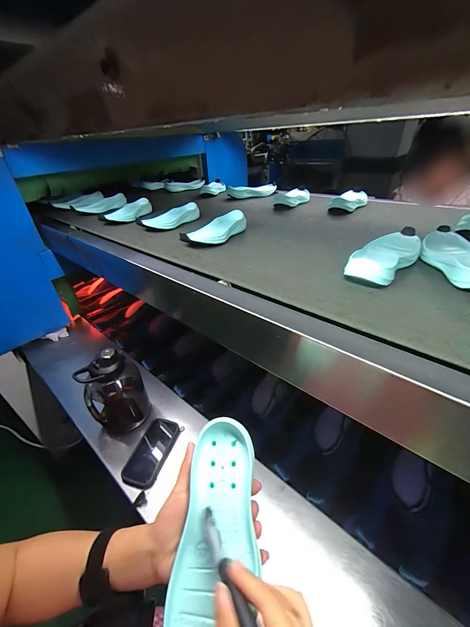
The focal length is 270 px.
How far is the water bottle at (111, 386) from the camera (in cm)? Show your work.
Edges: (96, 355), (133, 430)
Actual size ≈ 20.8 cm
Apparent size = sqrt((133 - 96)^2 + (430 - 355)^2) = 84 px
Distance = focal length * actual size / apparent size = 270 * 20.8 / 84 = 66.9 cm
